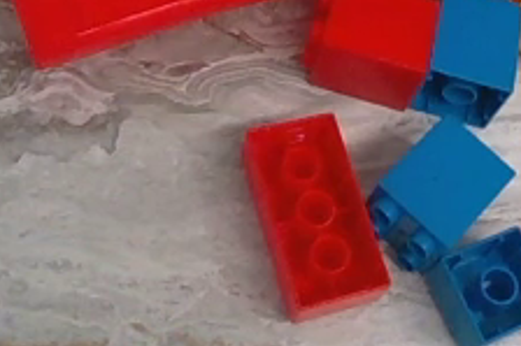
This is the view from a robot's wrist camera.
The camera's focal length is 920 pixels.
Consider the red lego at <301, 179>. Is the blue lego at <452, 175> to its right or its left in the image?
Right.
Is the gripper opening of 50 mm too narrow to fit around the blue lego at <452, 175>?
Nope.
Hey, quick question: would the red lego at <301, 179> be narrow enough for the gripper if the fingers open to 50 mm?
Yep.
